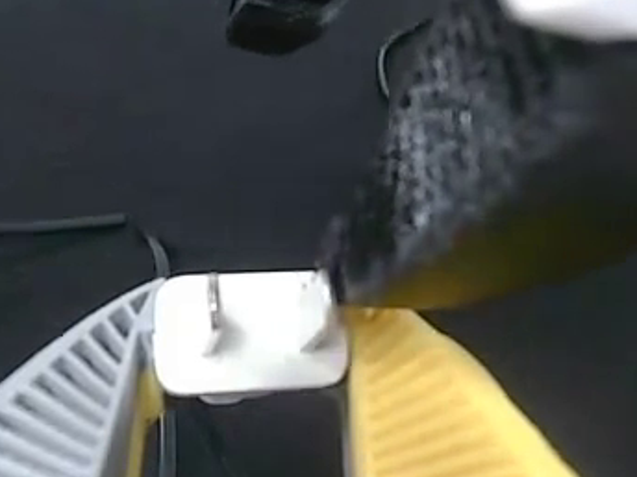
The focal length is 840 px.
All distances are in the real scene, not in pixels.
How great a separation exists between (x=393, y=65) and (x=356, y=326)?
289 millimetres

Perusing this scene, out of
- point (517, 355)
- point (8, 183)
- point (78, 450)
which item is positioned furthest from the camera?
point (8, 183)

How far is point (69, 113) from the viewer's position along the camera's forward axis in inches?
13.88

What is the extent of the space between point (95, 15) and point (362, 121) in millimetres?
157

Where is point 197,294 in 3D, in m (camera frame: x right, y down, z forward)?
(-0.015, 0.007, 0.108)

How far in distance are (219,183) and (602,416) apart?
15.4cm

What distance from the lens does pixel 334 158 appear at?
33.7cm

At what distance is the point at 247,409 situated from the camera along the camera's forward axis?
9.90 inches

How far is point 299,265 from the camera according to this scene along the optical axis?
295 mm

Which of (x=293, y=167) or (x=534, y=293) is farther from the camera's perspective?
(x=293, y=167)

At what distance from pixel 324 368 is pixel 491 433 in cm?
2.3

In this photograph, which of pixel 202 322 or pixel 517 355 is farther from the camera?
pixel 517 355

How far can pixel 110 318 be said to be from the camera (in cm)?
10.9

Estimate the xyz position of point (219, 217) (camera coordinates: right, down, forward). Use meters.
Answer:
(-0.037, -0.008, 0.310)

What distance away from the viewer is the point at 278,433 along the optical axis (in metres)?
0.25

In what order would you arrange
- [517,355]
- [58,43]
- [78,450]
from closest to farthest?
[78,450]
[517,355]
[58,43]

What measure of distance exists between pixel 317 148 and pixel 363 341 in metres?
0.23

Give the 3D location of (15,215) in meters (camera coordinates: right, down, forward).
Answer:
(-0.112, -0.008, 0.306)

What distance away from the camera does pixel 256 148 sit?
33.9cm

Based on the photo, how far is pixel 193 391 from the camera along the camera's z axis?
105 mm

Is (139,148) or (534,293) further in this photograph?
(139,148)

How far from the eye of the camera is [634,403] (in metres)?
0.26
